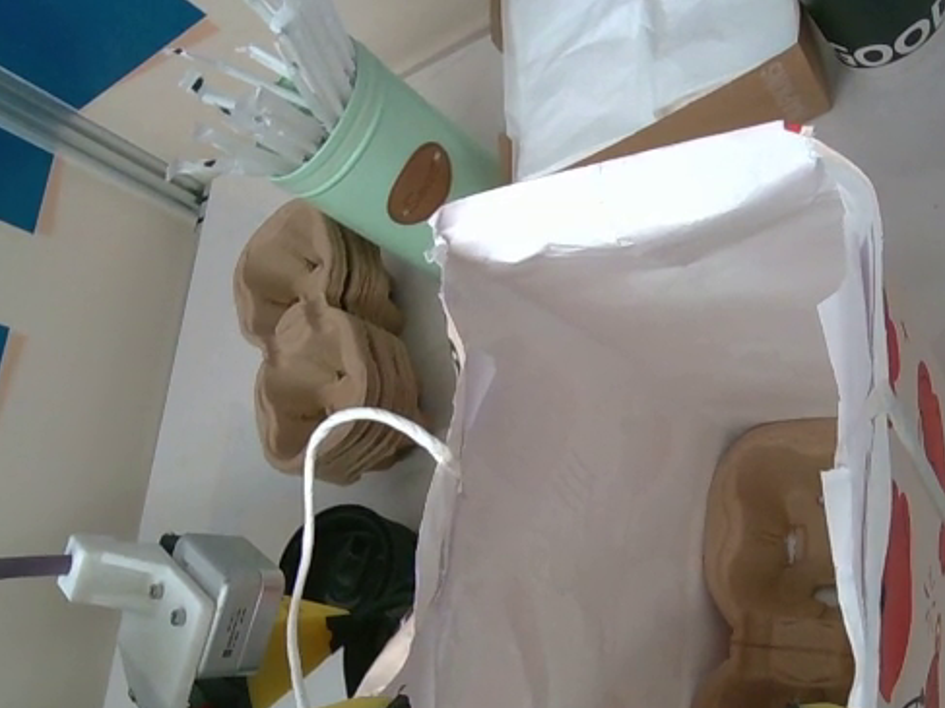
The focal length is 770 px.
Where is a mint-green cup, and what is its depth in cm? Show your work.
Location: (392, 160)
Edge pixels: (354, 230), (431, 109)
Span in the image = √((431 - 354)² + (230 - 109)²) = 143 px
Actual span ≈ 9.6 cm
Depth = focal length · actual span / span in the image = 770 · 9.6 / 143 = 51.7 cm
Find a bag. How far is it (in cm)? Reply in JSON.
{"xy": [674, 297], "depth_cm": 23.5}
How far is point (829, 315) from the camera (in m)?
0.170
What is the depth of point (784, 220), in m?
0.181
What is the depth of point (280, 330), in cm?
55.1
